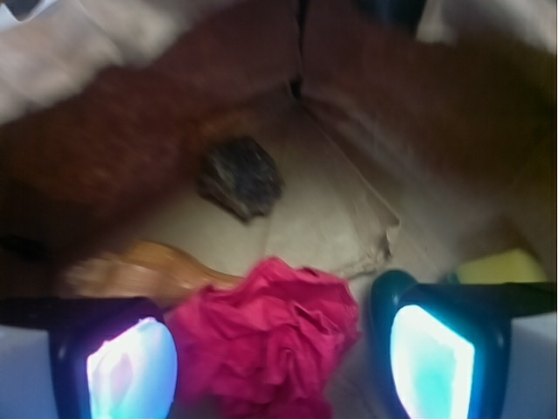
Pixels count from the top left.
[request] Tell which is farther away: pixel 255,316 or pixel 304,125.
[reply] pixel 304,125
[request] Out of pixel 177,25 and the rock located at 241,176, which one is the farther away?
[reply] the rock located at 241,176
[request] How far back from the lens is the crumpled red cloth-like wad located at 270,335? (Unit: inches)
[reply] 3.2 inches
[request] Need to know how much deeper pixel 200,223 is than pixel 265,297. (Unit: inches)
[reply] 2.0 inches
[request] Guess how far the yellow sponge located at 502,264 is from the lens. (Unit: inches)
[reply] 4.2 inches
[request] i need the depth for the shell located at 143,268
(Unit: inches)
[reply] 4.2 inches
[request] pixel 266,405 or pixel 248,210 nearer to camera
[reply] pixel 266,405
